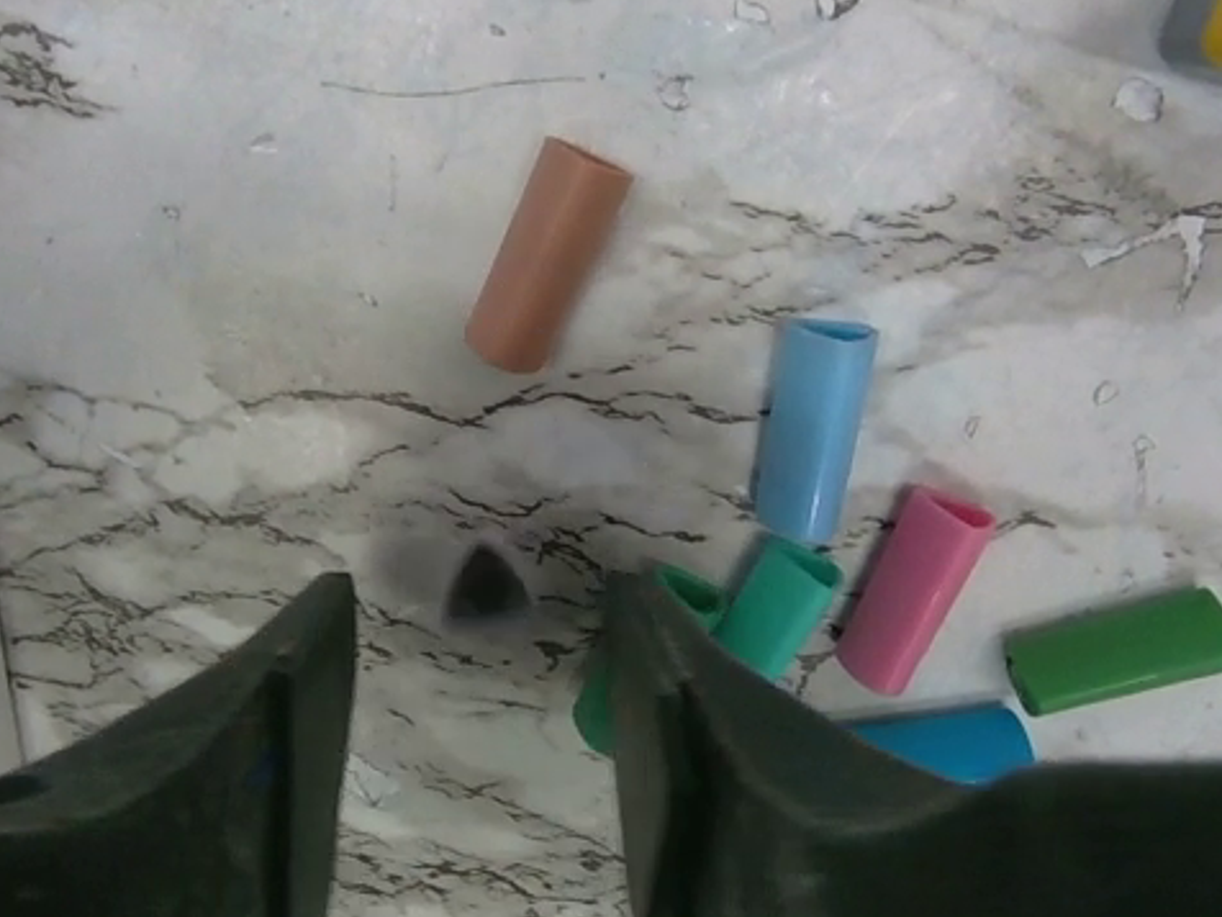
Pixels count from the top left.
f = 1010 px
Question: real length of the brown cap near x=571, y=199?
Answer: 0.031 meters

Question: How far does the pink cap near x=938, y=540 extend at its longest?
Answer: 0.031 meters

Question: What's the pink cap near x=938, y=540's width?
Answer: 0.012 meters

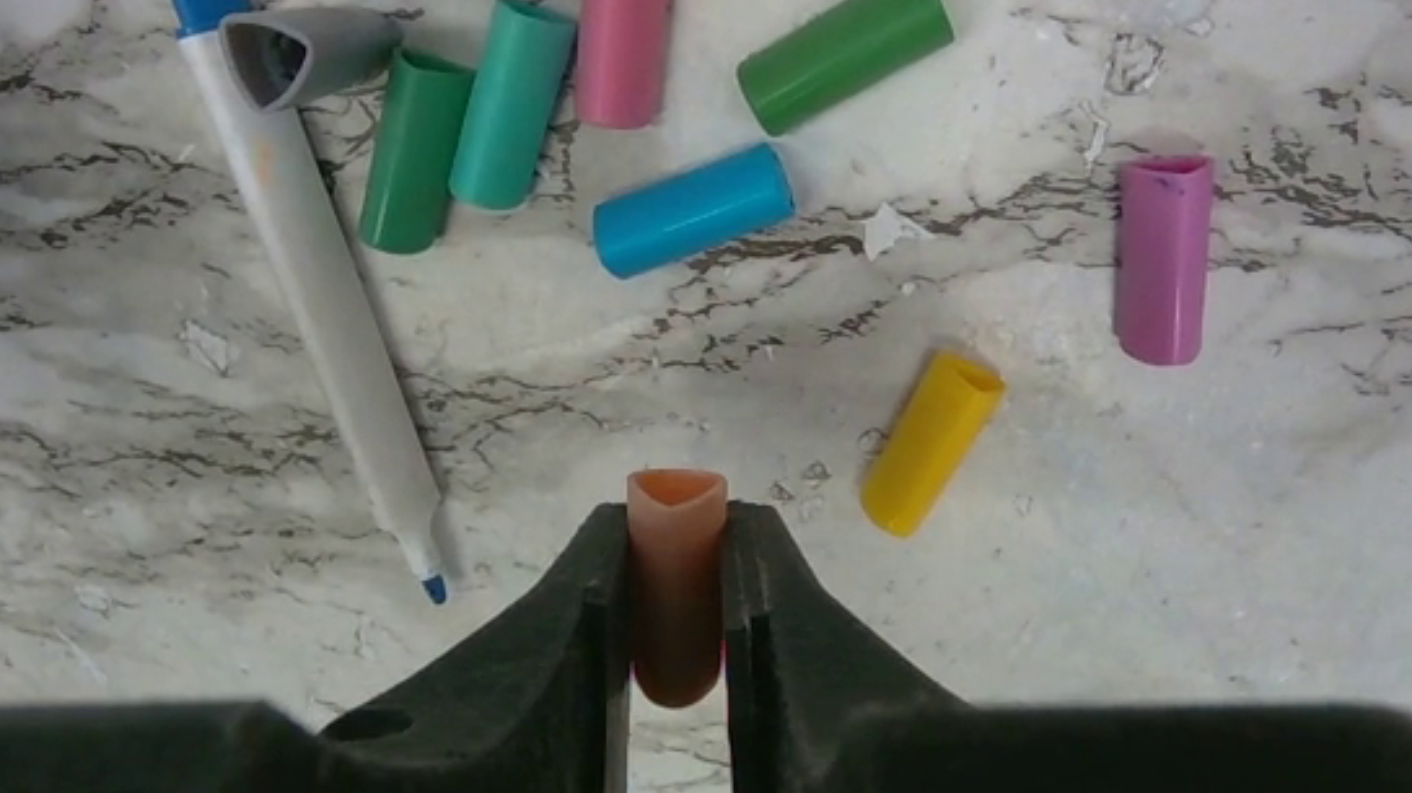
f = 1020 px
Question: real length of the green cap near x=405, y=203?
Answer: 0.031 meters

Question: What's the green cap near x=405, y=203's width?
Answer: 0.011 meters

